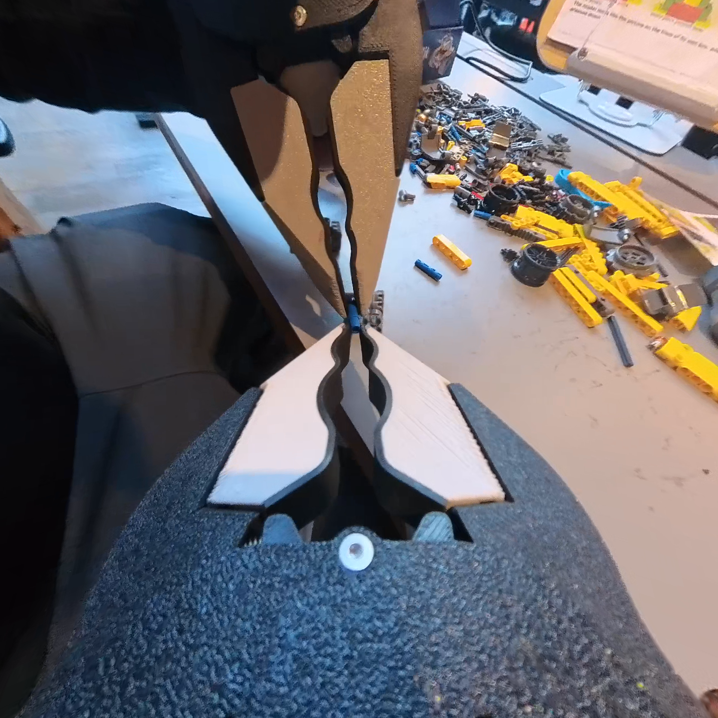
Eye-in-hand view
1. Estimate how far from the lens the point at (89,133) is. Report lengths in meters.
~1.464 metres
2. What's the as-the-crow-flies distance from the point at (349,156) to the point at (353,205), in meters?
~0.019 metres
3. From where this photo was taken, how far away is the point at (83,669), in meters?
~0.042 metres
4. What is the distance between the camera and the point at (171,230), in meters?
~0.323 metres
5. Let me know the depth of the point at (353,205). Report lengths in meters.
~0.133 metres
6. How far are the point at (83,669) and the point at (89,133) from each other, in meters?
~2.221 metres
